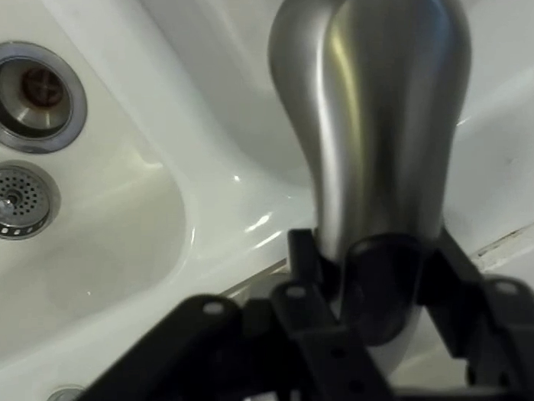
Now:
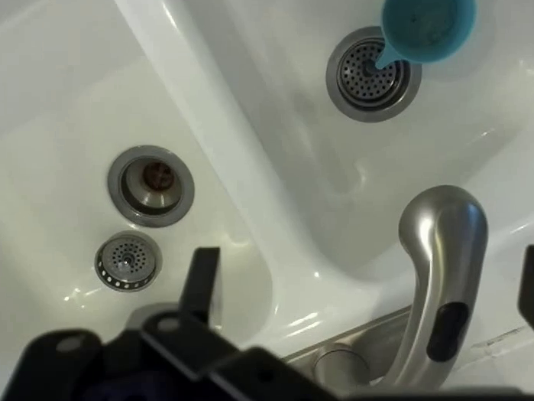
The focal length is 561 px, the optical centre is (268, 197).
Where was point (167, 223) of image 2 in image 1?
[58, 147]
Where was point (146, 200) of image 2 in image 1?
[22, 116]
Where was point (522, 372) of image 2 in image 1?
hidden
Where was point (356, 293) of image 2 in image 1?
[289, 201]
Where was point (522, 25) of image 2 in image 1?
out of view
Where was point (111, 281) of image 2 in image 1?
out of view
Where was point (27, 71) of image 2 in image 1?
out of view
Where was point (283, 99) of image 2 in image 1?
out of view
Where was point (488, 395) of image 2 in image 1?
on the gripper
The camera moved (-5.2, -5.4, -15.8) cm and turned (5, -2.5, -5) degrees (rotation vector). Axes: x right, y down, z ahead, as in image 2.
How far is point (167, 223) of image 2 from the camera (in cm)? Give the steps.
Match in image 1: (58, 147)
Lens distortion: small
Without the rotation = (58, 147) rotated by (-5, 2.5, 5) degrees = (89, 180)
Shift in x = 89 - 167 = -78 px
Pixels from centre = 89 - 268 = -179 px
Depth = (focal length * move right - pixels from centre * move ahead) / shift = (561 * (-5.2) - (-179) * (-15.8)) / (-78) = (-2917.2 - 2828.2) / (-78) = -5745.4 / (-78) = 73.7 cm
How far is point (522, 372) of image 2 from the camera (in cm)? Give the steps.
Match in image 1: hidden, so can't triangulate
Depth: about 52.6 cm
